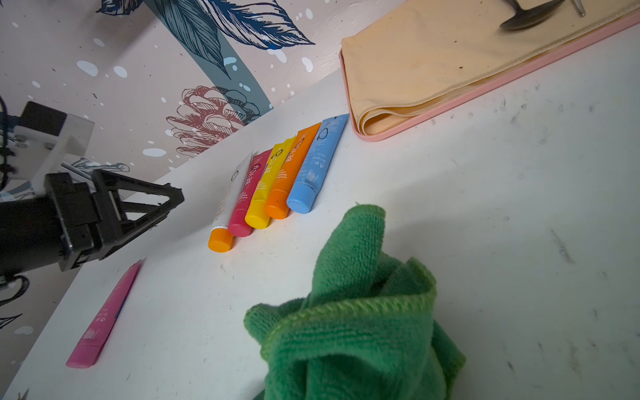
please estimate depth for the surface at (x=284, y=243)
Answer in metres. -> 0.228 metres, roughly.
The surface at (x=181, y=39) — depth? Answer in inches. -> Maybe 15.7 inches.
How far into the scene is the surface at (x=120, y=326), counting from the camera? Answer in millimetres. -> 308 millimetres from the camera.
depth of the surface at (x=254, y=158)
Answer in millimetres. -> Looks like 363 millimetres.
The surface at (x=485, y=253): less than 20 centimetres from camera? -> Yes
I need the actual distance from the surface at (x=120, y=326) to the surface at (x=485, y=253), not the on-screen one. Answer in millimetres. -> My estimate is 435 millimetres.
